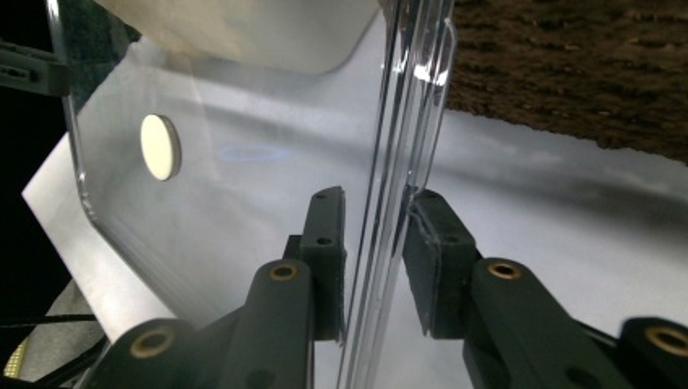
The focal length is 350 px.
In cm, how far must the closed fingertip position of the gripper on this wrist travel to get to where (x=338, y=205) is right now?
2.2

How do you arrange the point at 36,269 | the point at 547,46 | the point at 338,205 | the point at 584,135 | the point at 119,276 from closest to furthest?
the point at 338,205, the point at 547,46, the point at 584,135, the point at 119,276, the point at 36,269

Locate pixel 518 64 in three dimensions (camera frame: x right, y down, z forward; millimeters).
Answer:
(67, -50, 134)

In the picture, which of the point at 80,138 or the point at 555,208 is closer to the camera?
the point at 555,208

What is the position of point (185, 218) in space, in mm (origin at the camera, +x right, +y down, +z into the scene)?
(-106, 16, 237)

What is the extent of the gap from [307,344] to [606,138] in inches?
5.73

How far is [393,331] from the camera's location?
0.507 feet

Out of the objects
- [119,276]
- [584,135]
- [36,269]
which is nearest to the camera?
[584,135]

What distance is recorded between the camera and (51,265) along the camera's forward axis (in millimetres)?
1167

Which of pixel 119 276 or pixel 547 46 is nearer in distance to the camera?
pixel 547 46

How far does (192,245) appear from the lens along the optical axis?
228mm

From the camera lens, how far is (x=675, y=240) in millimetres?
123

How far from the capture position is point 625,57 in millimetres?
108

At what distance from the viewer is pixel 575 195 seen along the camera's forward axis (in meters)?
0.143

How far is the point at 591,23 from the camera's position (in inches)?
4.10

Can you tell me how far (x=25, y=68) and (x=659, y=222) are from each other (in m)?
0.362

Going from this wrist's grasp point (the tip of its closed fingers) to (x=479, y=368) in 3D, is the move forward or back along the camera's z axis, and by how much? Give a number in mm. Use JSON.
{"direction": "back", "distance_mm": 47}

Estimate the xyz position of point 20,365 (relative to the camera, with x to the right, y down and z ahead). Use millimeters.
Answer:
(-1279, 682, 1393)

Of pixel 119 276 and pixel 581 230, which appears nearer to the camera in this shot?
pixel 581 230

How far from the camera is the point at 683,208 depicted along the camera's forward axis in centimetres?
12.6

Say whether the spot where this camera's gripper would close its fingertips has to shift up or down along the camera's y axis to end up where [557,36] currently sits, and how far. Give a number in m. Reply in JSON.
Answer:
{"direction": "up", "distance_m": 0.058}

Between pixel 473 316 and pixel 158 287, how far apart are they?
221 millimetres

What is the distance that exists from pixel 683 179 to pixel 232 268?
21.3cm

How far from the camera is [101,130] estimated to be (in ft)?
0.879

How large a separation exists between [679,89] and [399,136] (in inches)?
3.79

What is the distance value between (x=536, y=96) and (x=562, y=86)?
0.038 feet

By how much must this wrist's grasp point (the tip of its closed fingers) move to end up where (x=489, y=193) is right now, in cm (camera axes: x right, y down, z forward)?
(5.7, -0.7, 4.6)
